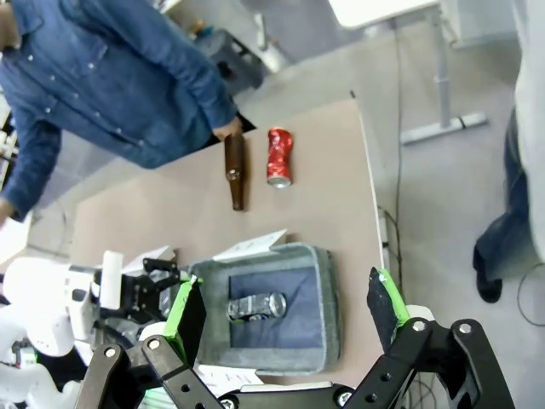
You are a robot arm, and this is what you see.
**Which of the spot at (402, 151) and the red can seen at (278, 156) is the camera farther from? Reply in plain English.**
Farther: the spot at (402, 151)

**Which of the brown bottle seen at (235, 170) and the spot at (129, 286) is the camera farther from? Reply in plain English.**
Farther: the brown bottle seen at (235, 170)

**Which of the spot at (521, 322) and the spot at (324, 48) is the camera farther from? Reply in plain English.**
Farther: the spot at (324, 48)

**Which of the spot at (77, 43) and the spot at (272, 100) is the camera farther from? Reply in plain English.**
Farther: the spot at (272, 100)

**For this image, determine the depth of the spot at (415, 17). (Unit: cm) No need to be exact. Reply in plain English.**
160 cm.

